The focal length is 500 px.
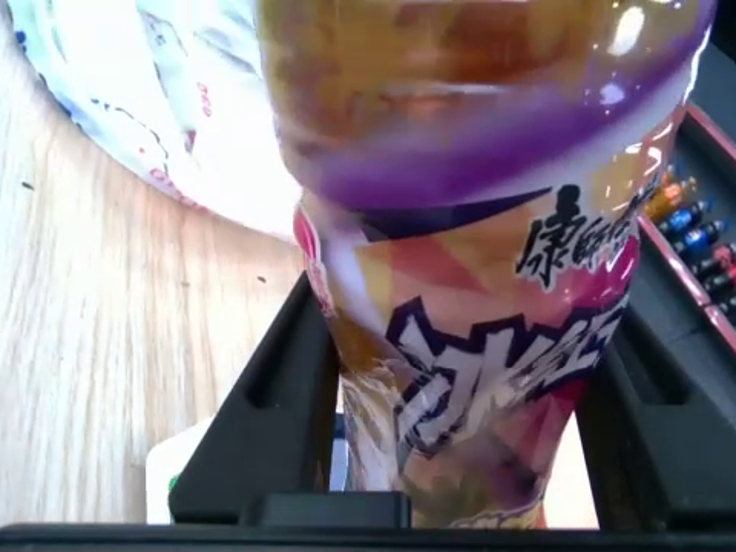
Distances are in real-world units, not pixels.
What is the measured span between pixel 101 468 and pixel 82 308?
0.073 metres

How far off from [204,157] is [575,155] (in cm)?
33.5

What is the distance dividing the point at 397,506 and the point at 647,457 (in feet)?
0.117

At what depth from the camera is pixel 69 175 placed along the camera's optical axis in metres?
0.278

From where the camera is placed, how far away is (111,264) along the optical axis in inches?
10.38

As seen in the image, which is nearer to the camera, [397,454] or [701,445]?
[701,445]

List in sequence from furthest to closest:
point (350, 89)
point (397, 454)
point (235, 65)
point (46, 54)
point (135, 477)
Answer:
point (235, 65)
point (46, 54)
point (135, 477)
point (397, 454)
point (350, 89)

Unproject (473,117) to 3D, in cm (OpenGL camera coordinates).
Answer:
(1.2, 1.8, -5.6)

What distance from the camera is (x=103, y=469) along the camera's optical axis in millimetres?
205

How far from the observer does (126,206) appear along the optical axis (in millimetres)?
293

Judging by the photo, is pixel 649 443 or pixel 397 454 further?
pixel 397 454

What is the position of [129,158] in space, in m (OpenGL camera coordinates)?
(-0.136, 0.067, -0.304)

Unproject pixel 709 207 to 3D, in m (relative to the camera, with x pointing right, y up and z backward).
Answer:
(1.513, 0.303, -2.117)

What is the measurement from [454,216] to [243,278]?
28.7 cm

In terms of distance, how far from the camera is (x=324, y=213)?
72 millimetres

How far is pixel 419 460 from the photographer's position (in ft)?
0.293

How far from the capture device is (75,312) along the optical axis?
0.772ft

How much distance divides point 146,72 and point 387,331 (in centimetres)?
28.9

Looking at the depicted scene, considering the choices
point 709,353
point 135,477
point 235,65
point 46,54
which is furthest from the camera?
point 709,353

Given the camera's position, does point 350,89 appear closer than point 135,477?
Yes

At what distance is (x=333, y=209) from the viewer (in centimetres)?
7.0

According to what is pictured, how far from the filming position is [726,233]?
80.09 inches

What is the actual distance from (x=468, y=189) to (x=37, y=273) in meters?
0.232
